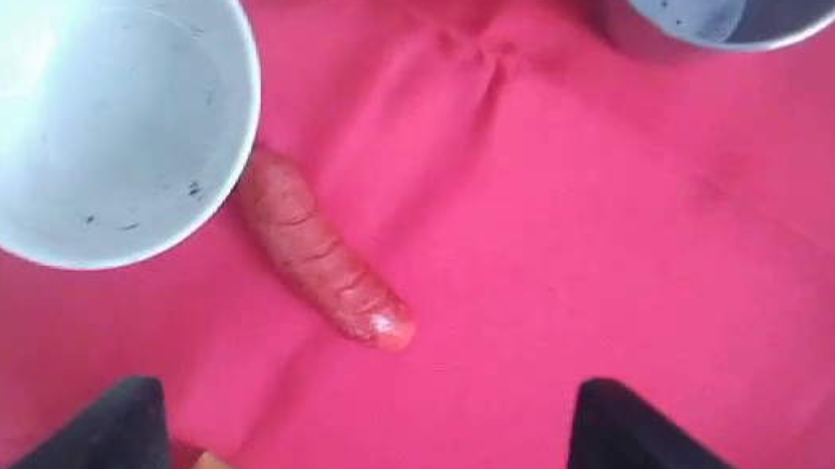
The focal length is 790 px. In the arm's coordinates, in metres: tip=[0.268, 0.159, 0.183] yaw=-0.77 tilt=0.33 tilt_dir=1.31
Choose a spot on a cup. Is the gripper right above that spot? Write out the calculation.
Cup: at (87, 71)
Spot straight below the gripper: (440, 266)
Gap right in the image ≈ -0.147 m
Gap up in the image ≈ 0.075 m
Image right, in the arm's axes = (cos(yaw), sin(yaw)) = (cos(-0.77), sin(-0.77)) = (0.718, -0.696)
Image up, in the arm's axes = (-sin(yaw), cos(yaw)) = (0.696, 0.718)
Move = gap right × image right + gap up × image up = -0.147 × (0.718, -0.696) + 0.075 × (0.696, 0.718) = (-0.053, 0.156) m
Goal = tip + move = (0.268, 0.159) + (-0.053, 0.156) = (0.215, 0.315) m
Length of the move = √((-0.053)² + 0.156²) = 0.165 m
Lined up (within 0.02 m)? 0.165 ≥ 0.02, so no
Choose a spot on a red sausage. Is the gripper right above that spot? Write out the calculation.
Red sausage: at (285, 221)
Spot straight below the gripper: (440, 266)
Gap right in the image ≈ -0.058 m
Gap up in the image ≈ 0.017 m
Image right, in the arm's axes = (cos(yaw), sin(yaw)) = (cos(-0.77), sin(-0.77)) = (0.718, -0.696)
Image up, in the arm's axes = (-sin(yaw), cos(yaw)) = (0.696, 0.718)
Move = gap right × image right + gap up × image up = -0.058 × (0.718, -0.696) + 0.017 × (0.696, 0.718) = (-0.030, 0.053) m
Goal = tip + move = (0.268, 0.159) + (-0.030, 0.053) = (0.238, 0.212) m
Length of the move = √((-0.030)² + 0.053²) = 0.061 m
Lined up (within 0.02 m)? 0.061 ≥ 0.02, so no
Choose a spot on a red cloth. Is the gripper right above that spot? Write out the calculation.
Red cloth: at (581, 210)
Spot straight below the gripper: (440, 266)
Gap right in the image ≈ 0.053 m
Gap up in the image ≈ 0.024 m
Image right, in the arm's axes = (cos(yaw), sin(yaw)) = (cos(-0.77), sin(-0.77)) = (0.718, -0.696)
Image up, in the arm's axes = (-sin(yaw), cos(yaw)) = (0.696, 0.718)
Move = gap right × image right + gap up × image up = 0.053 × (0.718, -0.696) + 0.024 × (0.696, 0.718) = (0.055, -0.020) m
Goal = tip + move = (0.268, 0.159) + (0.055, -0.020) = (0.323, 0.139) m
Length of the move = √(0.055² + (-0.020)²) = 0.059 m
Lined up (within 0.02 m)? 0.059 ≥ 0.02, so no
